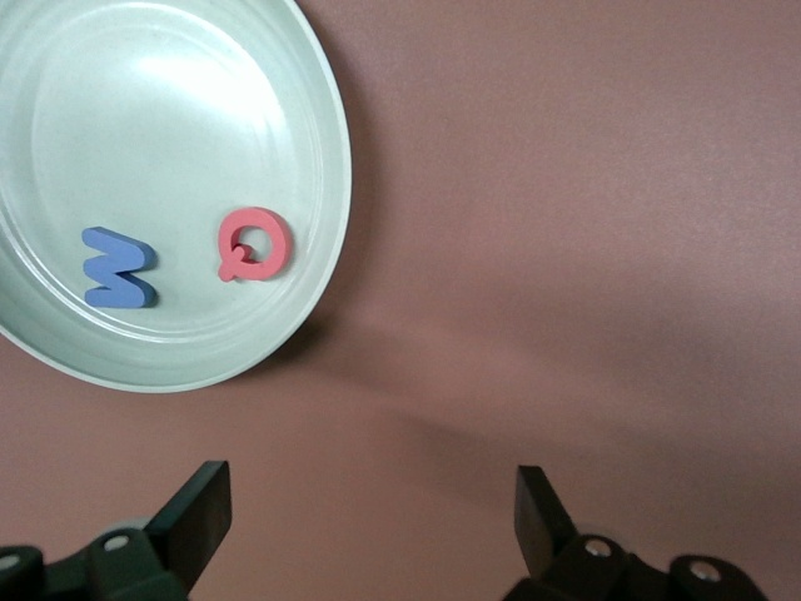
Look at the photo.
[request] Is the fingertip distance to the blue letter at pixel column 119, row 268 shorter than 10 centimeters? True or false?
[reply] false
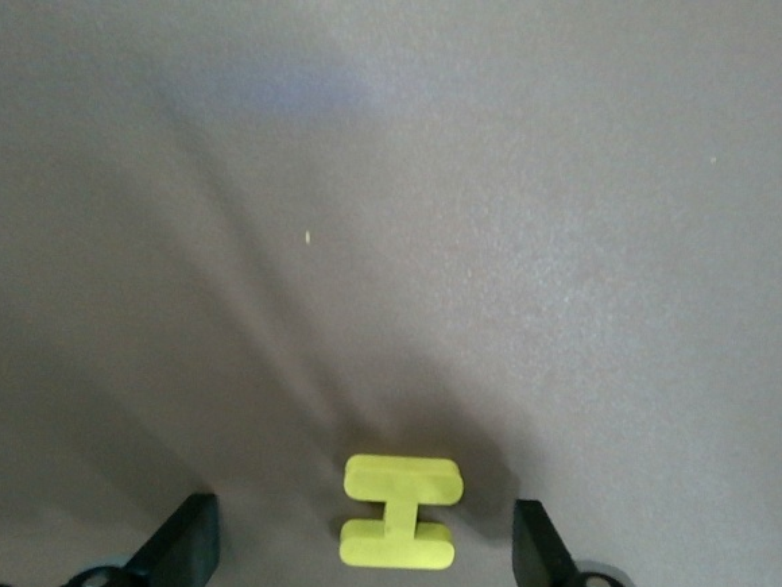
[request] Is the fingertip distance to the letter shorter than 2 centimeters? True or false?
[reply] false
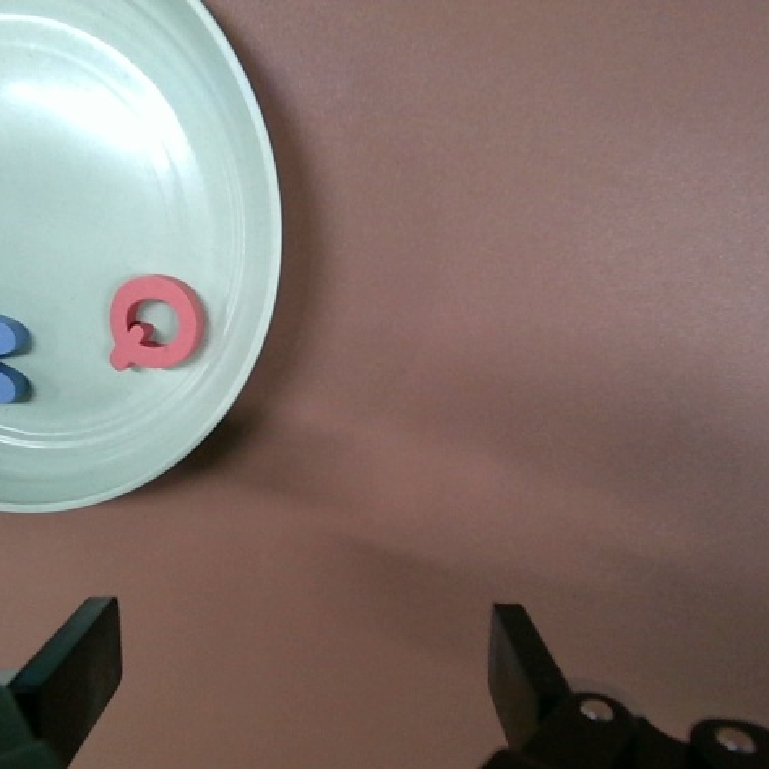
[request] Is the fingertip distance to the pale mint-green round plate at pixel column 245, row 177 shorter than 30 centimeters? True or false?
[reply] true
